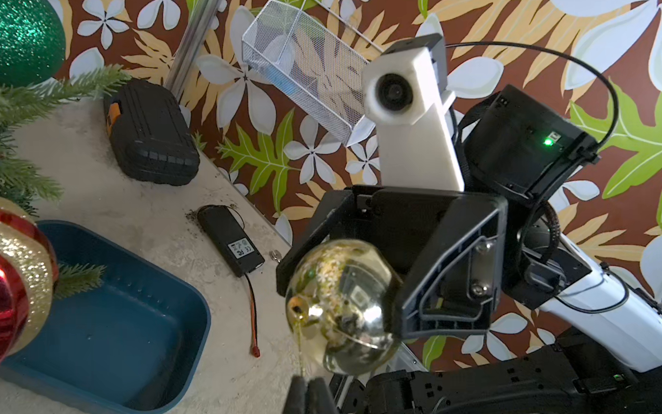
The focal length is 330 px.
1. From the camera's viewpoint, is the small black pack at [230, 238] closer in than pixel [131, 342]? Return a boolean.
false
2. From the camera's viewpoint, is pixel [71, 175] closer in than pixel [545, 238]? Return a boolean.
false
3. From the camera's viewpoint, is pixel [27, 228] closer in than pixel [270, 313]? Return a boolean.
true
